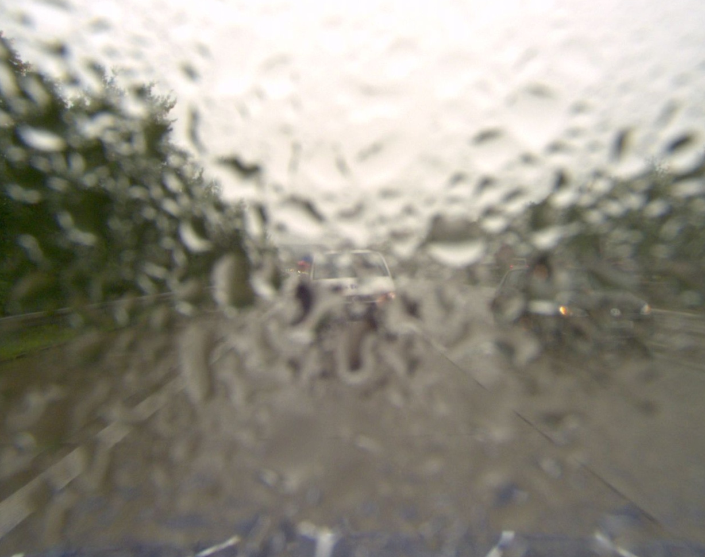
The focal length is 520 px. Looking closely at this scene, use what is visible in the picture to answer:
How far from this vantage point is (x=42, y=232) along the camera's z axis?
683 inches

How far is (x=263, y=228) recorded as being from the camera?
251 ft

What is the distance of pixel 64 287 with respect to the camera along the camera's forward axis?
1856 centimetres

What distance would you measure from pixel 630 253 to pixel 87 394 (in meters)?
64.2

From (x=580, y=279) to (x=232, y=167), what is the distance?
32643 mm

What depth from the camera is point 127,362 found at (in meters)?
9.58

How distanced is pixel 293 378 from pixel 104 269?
17.7m

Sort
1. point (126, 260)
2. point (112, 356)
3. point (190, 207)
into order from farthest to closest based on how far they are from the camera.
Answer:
1. point (190, 207)
2. point (126, 260)
3. point (112, 356)

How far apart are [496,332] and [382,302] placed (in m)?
2.74

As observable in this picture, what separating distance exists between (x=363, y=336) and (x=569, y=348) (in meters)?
4.23

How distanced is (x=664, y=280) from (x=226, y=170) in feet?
119

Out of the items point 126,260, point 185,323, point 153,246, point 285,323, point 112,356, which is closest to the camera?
point 112,356

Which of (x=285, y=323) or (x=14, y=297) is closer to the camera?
(x=285, y=323)

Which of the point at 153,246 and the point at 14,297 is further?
the point at 153,246

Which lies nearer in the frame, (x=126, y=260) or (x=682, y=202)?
(x=126, y=260)

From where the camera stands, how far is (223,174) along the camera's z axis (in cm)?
4563

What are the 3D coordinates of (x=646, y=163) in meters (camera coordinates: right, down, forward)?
(37.57, -14.84, 68.96)

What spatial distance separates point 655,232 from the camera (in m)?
58.5

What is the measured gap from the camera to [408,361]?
29.7 feet

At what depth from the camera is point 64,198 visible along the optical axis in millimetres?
18377

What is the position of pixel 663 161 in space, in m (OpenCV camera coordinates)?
(37.47, -14.17, 64.90)

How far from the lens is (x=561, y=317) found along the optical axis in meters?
10.6

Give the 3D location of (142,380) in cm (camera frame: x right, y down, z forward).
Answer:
(-324, 156, 790)
